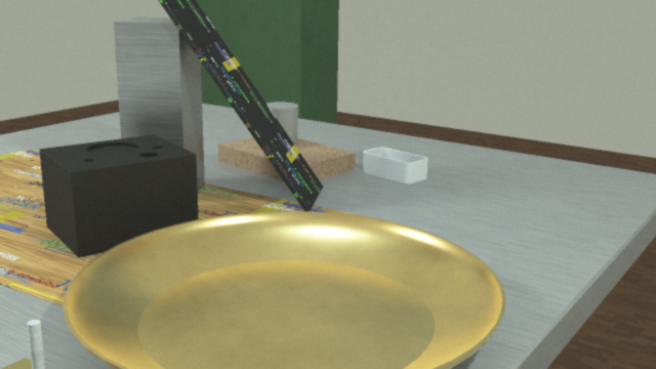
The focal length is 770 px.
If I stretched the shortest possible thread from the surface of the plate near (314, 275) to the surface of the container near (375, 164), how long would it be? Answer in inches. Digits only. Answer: 7
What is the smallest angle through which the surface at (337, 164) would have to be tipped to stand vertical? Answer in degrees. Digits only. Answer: 0
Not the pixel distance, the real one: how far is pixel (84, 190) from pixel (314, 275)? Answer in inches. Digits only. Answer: 7
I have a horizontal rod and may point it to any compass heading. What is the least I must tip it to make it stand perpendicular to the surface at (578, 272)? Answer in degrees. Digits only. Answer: 90
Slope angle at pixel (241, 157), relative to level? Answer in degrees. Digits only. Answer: 89
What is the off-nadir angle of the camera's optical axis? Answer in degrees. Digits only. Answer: 73
